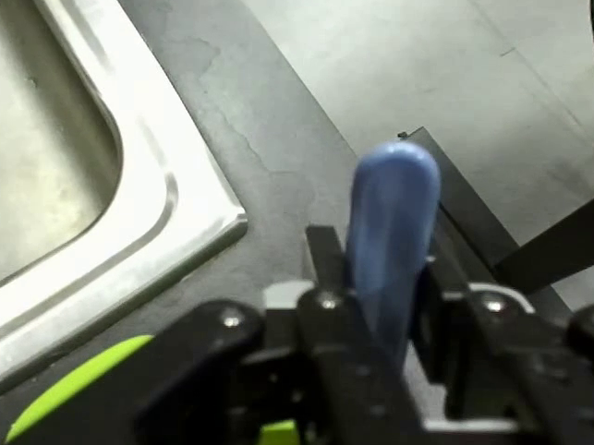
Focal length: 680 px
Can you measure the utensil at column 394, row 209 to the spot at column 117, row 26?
about 259mm
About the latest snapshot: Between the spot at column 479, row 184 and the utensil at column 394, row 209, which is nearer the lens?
the utensil at column 394, row 209
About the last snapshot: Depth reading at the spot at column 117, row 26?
about 349mm
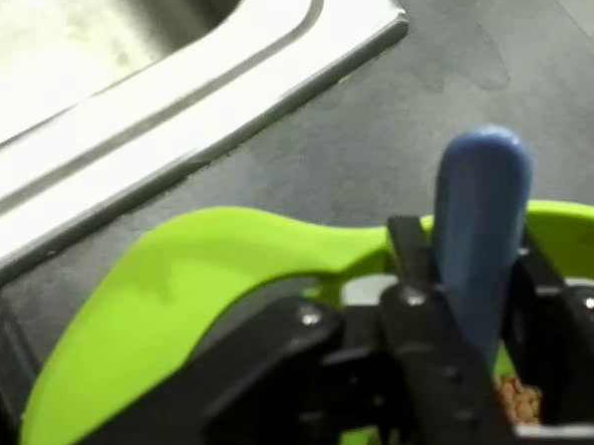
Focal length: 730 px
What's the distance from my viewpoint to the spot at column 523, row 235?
about 154mm
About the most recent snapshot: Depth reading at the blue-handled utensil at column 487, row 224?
about 146mm
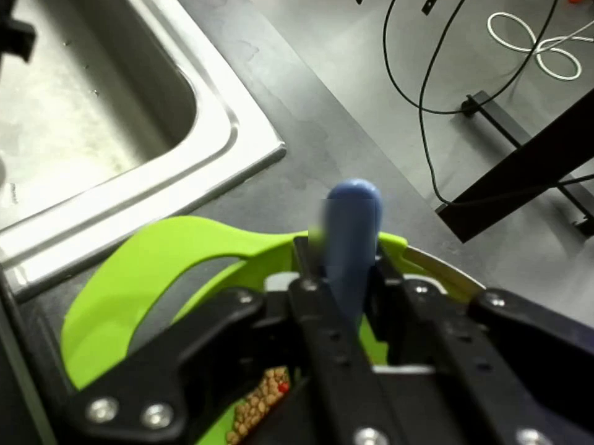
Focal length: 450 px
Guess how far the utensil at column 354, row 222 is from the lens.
about 149mm
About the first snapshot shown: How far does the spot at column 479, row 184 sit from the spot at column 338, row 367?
about 1238mm
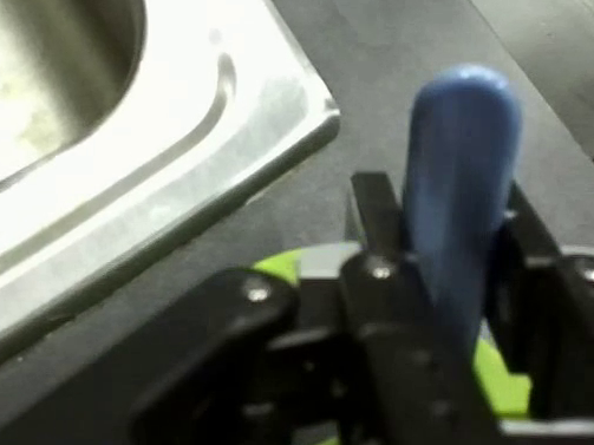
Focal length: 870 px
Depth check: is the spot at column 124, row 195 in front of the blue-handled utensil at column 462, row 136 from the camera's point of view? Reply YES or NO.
NO
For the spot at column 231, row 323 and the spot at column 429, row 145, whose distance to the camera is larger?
the spot at column 429, row 145
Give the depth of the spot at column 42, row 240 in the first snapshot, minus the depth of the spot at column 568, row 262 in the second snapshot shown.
231mm
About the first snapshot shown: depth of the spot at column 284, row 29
about 1358mm
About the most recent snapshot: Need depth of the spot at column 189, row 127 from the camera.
about 270mm
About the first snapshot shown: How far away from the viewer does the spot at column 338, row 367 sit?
about 101mm
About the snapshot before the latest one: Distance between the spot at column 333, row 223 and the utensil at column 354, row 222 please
about 7mm
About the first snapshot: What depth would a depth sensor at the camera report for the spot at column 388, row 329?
about 151mm
